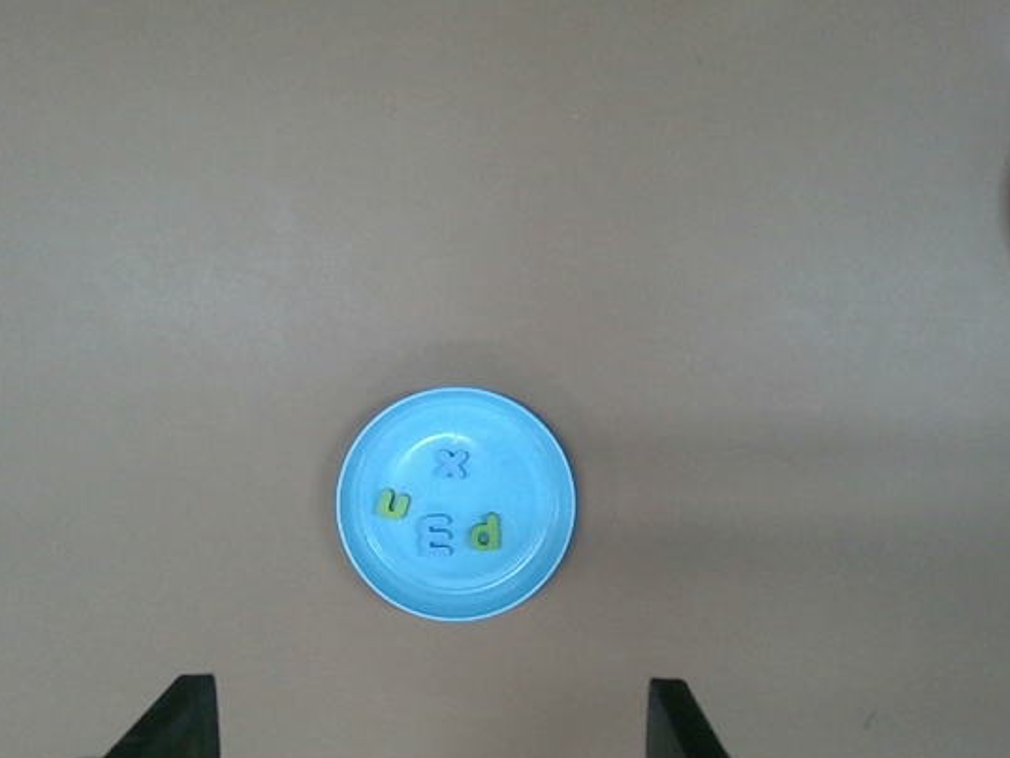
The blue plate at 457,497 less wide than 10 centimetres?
No.
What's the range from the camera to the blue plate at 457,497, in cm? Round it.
I'd estimate 63 centimetres.
